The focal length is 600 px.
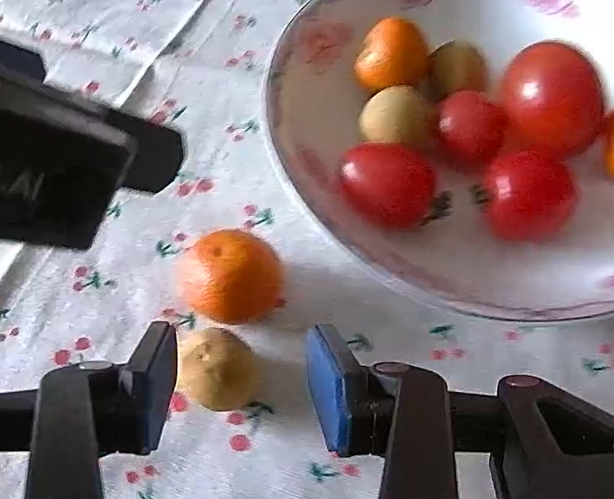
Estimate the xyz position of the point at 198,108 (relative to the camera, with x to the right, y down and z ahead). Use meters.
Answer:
(-0.046, -0.060, 0.252)

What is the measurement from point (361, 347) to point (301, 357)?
0.020m

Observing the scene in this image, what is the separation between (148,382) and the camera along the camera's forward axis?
102mm

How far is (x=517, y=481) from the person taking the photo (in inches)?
2.92

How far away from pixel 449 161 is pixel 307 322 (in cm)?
7.6

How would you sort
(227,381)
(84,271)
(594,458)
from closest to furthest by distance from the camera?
(594,458) < (227,381) < (84,271)

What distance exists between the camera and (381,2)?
0.248 meters

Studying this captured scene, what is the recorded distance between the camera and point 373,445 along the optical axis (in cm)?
9.8

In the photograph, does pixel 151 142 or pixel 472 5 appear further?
pixel 472 5

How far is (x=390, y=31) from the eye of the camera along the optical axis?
0.713 ft

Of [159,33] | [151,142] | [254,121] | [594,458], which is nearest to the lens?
[594,458]

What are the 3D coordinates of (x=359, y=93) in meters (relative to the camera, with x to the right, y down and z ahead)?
(0.022, -0.062, 0.236)

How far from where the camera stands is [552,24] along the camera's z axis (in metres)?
0.246

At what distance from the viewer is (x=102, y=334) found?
7.90 inches

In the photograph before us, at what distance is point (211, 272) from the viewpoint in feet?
0.602

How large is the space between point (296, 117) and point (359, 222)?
0.048m

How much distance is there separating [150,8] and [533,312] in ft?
0.797

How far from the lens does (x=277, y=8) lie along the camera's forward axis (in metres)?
0.283

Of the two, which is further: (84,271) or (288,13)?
(288,13)

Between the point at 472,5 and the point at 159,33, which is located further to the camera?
the point at 159,33

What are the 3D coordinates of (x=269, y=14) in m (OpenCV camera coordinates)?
(-0.017, -0.115, 0.281)

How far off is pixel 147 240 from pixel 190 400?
65 mm

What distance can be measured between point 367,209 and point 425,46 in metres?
0.073
